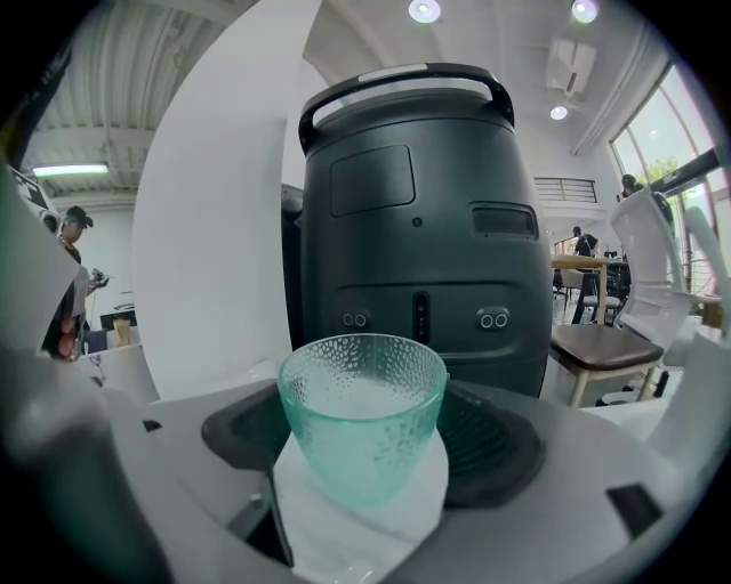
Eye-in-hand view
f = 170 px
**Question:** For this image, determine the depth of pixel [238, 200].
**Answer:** roughly 221mm

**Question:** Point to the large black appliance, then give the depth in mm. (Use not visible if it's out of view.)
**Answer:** [424, 229], 254mm

